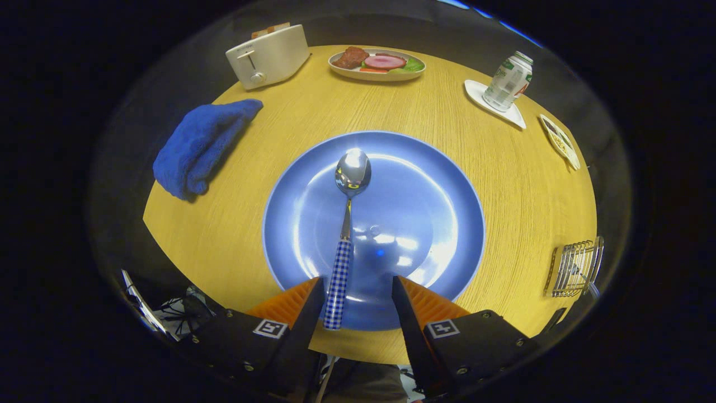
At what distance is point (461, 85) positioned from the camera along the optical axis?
0.248 metres

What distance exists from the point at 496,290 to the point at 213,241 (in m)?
0.339

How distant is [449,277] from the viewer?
0.134 metres

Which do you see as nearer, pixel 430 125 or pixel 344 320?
pixel 344 320

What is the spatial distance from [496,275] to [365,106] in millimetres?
293

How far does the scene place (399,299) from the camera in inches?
4.39

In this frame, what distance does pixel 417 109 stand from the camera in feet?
0.696

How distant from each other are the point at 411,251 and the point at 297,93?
0.307 meters

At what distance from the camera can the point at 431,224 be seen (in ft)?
0.510

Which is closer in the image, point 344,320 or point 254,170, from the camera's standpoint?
point 344,320

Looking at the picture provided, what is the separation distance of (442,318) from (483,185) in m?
0.173

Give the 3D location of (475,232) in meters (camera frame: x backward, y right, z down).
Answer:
(-0.139, 0.103, 0.030)

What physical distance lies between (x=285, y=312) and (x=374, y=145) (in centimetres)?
17.4

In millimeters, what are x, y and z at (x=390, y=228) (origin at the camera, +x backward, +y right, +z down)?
(-155, 24, 25)

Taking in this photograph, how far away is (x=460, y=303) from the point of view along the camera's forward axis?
13.5 cm

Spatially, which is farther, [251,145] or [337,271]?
[251,145]

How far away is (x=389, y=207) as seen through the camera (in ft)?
0.526

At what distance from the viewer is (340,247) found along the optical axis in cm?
14.2

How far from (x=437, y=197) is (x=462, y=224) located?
0.038 m

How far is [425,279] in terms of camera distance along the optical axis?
0.140 metres

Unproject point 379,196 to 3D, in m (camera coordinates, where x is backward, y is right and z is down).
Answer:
(-0.163, 0.015, -0.007)
